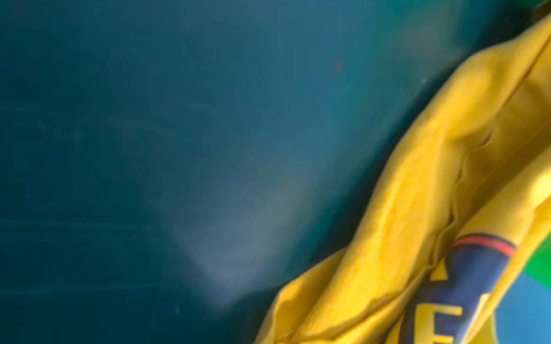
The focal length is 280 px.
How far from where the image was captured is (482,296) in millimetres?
102

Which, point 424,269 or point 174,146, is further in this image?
point 424,269

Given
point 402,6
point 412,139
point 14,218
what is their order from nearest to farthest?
point 14,218 → point 402,6 → point 412,139

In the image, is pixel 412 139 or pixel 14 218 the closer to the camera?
pixel 14 218

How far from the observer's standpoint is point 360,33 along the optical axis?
7.7 centimetres

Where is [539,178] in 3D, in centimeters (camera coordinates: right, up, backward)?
(9.6, -0.3, -10.7)

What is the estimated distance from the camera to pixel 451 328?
0.323 ft

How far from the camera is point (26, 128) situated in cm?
4.4

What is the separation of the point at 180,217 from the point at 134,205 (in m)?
0.011

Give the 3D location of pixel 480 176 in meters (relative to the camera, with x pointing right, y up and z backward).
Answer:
(0.087, -0.003, -0.124)

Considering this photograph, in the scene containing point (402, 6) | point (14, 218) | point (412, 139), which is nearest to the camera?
point (14, 218)

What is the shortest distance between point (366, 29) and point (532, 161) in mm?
86

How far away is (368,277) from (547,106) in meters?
0.098

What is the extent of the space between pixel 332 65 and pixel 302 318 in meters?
0.080

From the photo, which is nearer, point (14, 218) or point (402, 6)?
point (14, 218)

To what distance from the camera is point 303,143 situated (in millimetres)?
78

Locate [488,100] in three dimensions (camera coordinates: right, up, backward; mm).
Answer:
(83, 25, -116)

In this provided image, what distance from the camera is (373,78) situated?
8.6 centimetres

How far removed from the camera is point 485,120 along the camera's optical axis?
11.8 centimetres

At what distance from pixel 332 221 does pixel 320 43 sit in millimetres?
56

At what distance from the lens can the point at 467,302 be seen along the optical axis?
0.330 feet

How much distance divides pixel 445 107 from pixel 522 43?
0.130ft

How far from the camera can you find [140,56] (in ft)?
0.162
